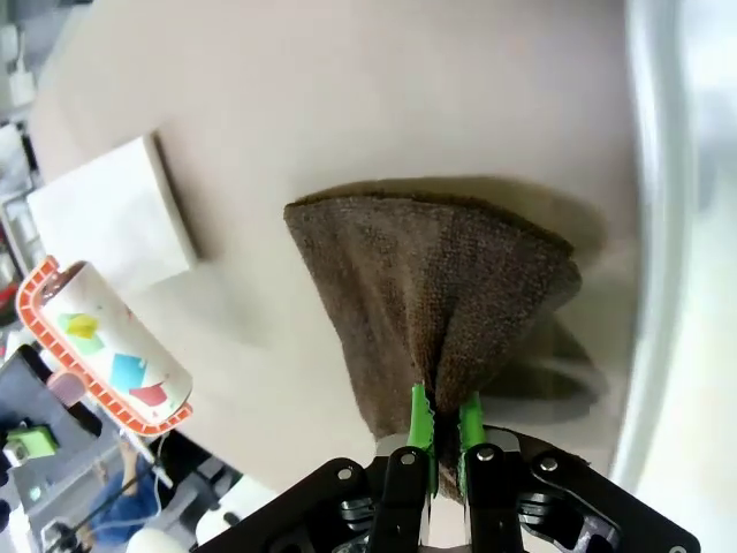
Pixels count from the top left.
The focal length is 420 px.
viewer distance to the cloth seen at <449, 298>: 143 mm
viewer distance to the surface at <506, 301>: 134 mm
viewer distance to the surface at <106, 504>: 1738 mm
viewer distance to the surface at <164, 157>: 269 mm
viewer distance to the surface at <576, 499>: 83 mm
viewer distance to the surface at <28, 324>: 180 mm
